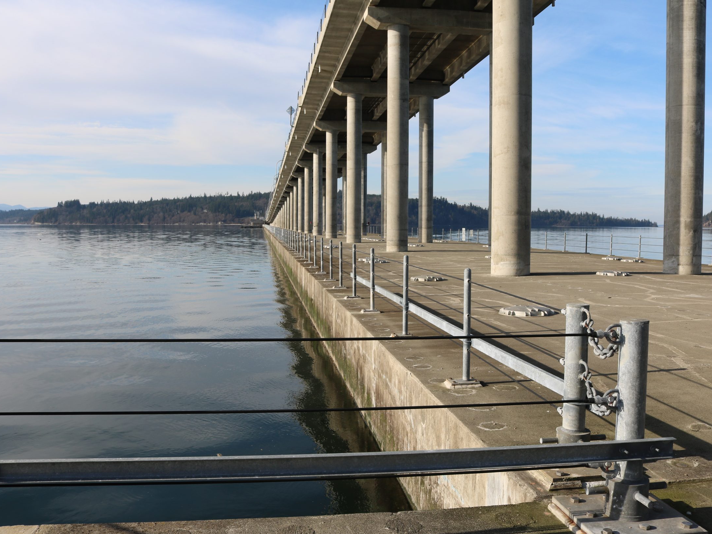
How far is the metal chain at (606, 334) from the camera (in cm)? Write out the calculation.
Edges: (585, 311), (611, 356)
Real size ~ 28.1 cm
Apparent size = sqrt((611 - 585)**2 + (356 - 311)**2) = 52 px
Focal length ~ 610 px
Distance from the camera = focal length * real size / apparent size = 610 * 28.1 / 52 = 329.6 cm
